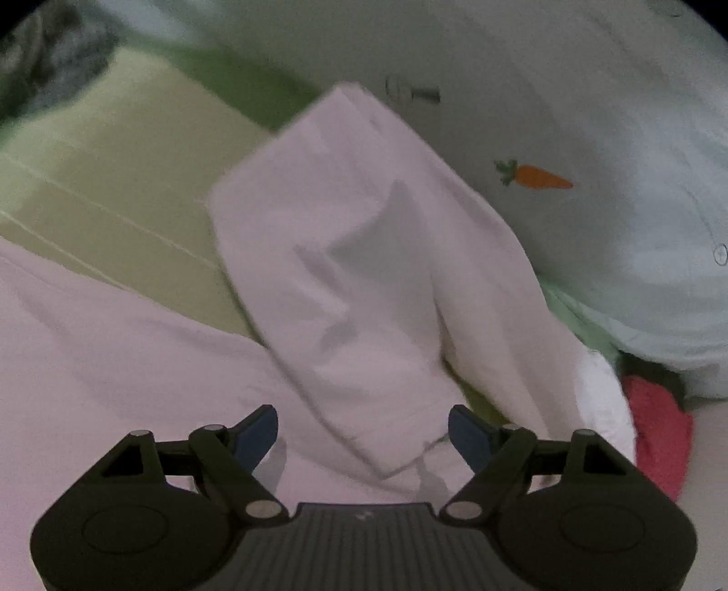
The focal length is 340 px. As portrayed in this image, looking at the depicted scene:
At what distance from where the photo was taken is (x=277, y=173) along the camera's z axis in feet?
0.614

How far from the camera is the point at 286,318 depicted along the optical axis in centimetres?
19.6

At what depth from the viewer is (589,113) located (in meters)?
0.168

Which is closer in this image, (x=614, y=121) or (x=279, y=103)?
(x=614, y=121)

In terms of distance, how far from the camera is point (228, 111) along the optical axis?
281mm

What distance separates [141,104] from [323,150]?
22.9cm

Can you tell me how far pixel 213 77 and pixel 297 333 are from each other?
341 millimetres

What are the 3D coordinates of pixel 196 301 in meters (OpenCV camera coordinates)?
(-0.107, -0.018, 0.202)

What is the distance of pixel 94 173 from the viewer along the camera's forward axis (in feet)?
0.616

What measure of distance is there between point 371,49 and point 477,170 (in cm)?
13.5

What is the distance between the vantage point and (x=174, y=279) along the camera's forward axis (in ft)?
0.652

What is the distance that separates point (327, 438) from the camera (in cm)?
20.1

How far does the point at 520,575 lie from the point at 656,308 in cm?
48.3

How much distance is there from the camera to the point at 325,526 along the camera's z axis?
0.055 m

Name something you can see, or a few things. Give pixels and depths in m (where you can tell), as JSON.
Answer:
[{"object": "white garment", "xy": [354, 282]}, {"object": "green bed sheet", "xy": [104, 182], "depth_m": 0.191}]

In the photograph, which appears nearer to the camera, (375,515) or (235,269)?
(375,515)

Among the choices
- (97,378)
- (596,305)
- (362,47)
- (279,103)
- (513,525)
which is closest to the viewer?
(513,525)

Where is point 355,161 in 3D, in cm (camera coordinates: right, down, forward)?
(-0.5, -11.0, 20.4)
